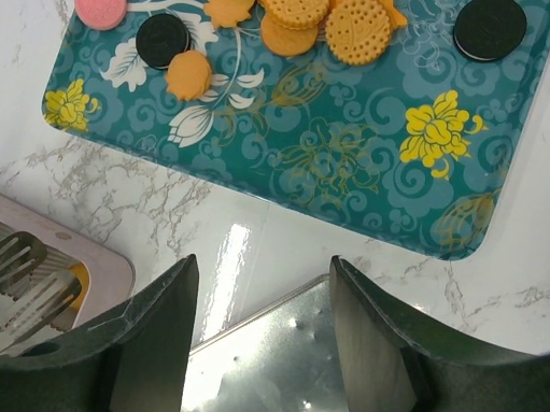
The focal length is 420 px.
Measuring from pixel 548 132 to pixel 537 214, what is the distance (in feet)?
0.190

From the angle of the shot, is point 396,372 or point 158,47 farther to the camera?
point 158,47

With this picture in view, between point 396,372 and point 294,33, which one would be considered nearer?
point 396,372

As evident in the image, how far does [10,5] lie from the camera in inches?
16.10

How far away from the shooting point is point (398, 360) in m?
0.072

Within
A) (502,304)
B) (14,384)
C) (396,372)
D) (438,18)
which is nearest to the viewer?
(14,384)

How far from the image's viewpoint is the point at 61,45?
1.214 feet

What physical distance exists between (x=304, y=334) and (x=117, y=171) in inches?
8.22

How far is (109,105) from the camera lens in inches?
14.48

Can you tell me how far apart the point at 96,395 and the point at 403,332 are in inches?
2.20

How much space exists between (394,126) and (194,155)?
159mm

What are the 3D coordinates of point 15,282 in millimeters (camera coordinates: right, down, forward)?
(-210, 62, 333)

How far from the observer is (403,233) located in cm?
30.5

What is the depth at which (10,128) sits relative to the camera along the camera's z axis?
39.4cm

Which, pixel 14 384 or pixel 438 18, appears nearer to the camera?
pixel 14 384

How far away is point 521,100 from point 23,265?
0.391 m

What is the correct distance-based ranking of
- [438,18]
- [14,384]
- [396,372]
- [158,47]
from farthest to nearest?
[158,47] > [438,18] > [396,372] > [14,384]

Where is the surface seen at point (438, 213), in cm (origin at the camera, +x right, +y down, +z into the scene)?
(11.6, 0.5, 30.1)

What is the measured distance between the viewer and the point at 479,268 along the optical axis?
295mm

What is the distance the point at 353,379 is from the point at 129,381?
2.33 inches

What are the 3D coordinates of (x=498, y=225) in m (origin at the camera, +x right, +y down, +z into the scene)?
(0.157, 0.014, 0.295)

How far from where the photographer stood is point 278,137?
332mm

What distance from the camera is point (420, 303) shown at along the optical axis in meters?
0.301
